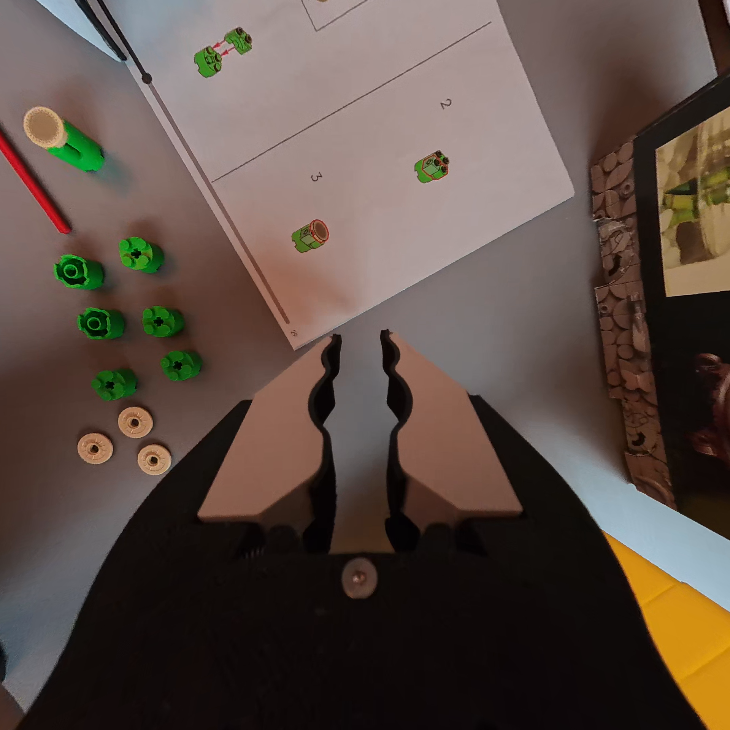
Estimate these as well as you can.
Operator: I'd like the distance from the camera to point (362, 58).
Robot: 154 mm
Operator: Is it more than 70 mm from the camera to point (122, 408)?
Robot: yes
Operator: What's the length of the vector from point (122, 408) to point (135, 9)?
Robot: 196 mm
Operator: Point (135, 9) vs point (356, 661): is the first one nearer the camera?
Robot: no
Operator: Is point (612, 447) nearer than 330 mm to the camera or not?
Robot: yes
Operator: How far off is point (356, 661) from point (119, 641)?
Robot: 36 mm
Operator: Let me know the depth of point (265, 129).
Robot: 156 mm
